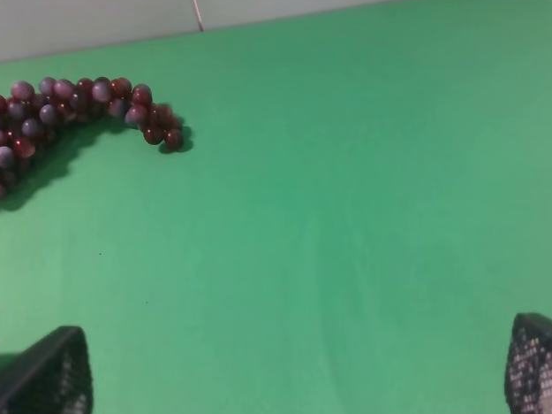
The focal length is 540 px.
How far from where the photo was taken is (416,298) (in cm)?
39.3

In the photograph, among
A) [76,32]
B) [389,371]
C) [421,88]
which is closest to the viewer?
[389,371]

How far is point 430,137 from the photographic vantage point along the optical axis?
0.495m

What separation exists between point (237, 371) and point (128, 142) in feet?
0.878

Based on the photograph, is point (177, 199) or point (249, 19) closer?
point (177, 199)

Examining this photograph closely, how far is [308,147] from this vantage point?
0.504m

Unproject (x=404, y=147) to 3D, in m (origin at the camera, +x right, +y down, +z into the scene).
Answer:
(0.117, -0.054, 0.491)

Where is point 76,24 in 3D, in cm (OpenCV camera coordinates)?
(-23.0, -21.1, 62.8)

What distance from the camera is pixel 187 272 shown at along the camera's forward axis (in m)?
0.429

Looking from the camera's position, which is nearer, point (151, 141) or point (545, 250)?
point (545, 250)

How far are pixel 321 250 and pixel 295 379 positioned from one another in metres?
0.106

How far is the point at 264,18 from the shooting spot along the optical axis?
0.644 meters

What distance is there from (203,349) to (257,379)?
46 millimetres

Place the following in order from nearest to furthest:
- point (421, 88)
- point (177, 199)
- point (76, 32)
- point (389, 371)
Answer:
point (389, 371)
point (177, 199)
point (421, 88)
point (76, 32)

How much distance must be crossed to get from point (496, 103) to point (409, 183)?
0.134 metres

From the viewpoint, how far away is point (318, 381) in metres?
0.362

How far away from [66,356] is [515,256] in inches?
14.73

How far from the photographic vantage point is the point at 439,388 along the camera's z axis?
0.351m

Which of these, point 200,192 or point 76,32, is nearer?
point 200,192

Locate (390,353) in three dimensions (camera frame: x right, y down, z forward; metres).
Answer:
(0.078, 0.100, 0.369)

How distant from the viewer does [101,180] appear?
0.505m

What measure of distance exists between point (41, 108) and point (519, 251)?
436 millimetres

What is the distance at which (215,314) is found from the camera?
0.403 meters
